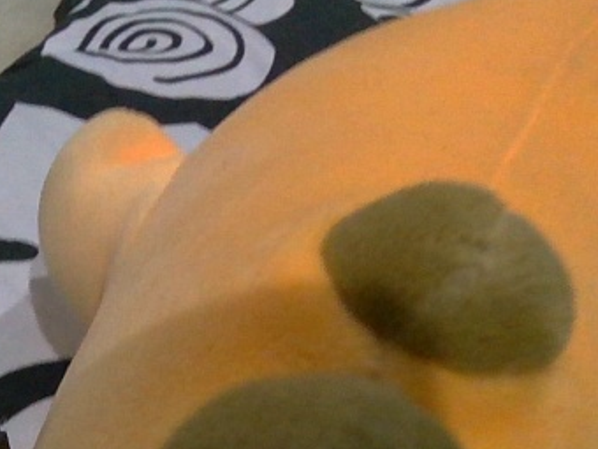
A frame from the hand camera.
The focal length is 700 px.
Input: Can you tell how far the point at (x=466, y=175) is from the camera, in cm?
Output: 8.9 centimetres
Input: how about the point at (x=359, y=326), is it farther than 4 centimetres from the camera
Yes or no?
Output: Yes
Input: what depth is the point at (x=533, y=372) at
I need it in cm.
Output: 7.0 centimetres
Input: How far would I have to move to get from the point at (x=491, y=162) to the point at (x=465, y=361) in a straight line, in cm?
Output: 3.4 centimetres
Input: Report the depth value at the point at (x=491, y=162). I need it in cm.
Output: 9.2 centimetres
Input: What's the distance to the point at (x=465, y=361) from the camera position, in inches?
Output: 2.6 inches
